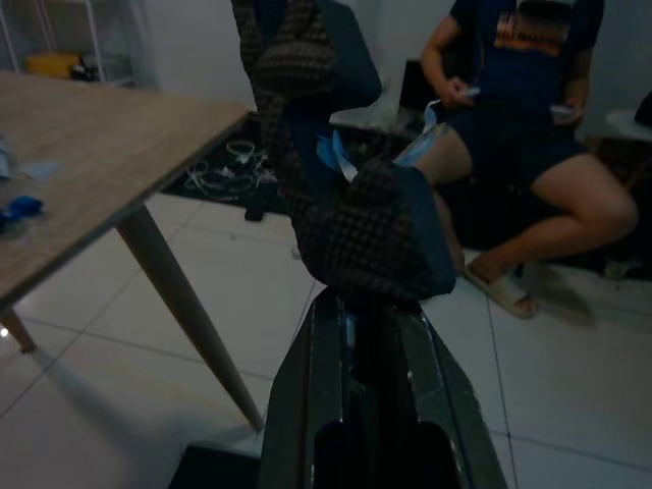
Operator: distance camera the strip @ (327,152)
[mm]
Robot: 112 mm
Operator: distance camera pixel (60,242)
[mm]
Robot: 311 mm
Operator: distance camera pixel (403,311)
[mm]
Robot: 85 mm
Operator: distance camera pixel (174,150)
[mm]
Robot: 441 mm
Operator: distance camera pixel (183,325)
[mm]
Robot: 644 mm
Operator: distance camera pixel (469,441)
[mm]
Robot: 63 mm
